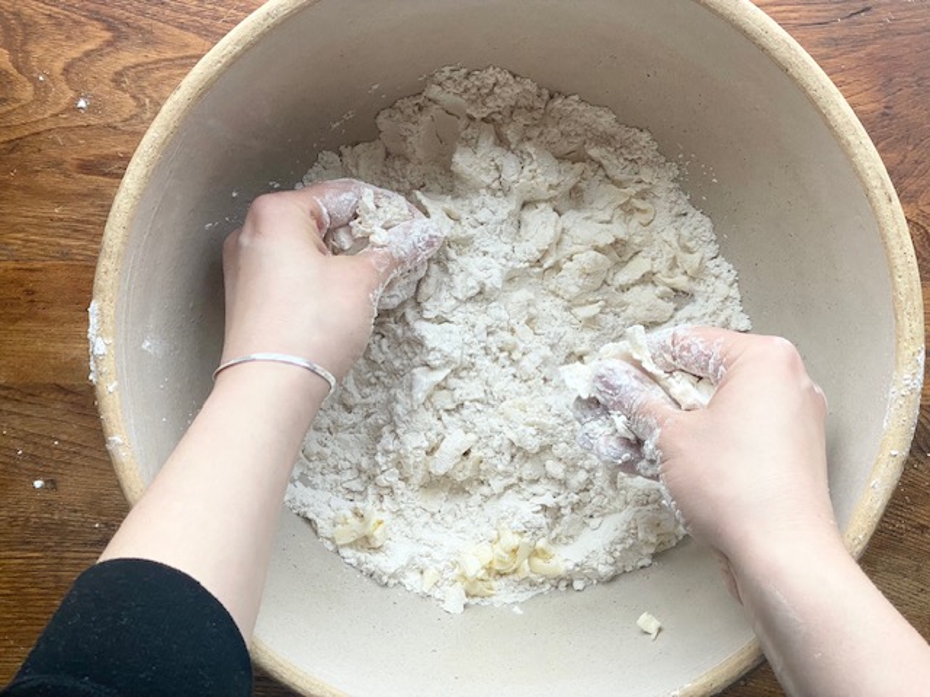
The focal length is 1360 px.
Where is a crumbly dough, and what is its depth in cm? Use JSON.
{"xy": [502, 343], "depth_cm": 71.8}
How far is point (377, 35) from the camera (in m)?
0.678
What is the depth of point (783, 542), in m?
0.587
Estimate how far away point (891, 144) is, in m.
0.744
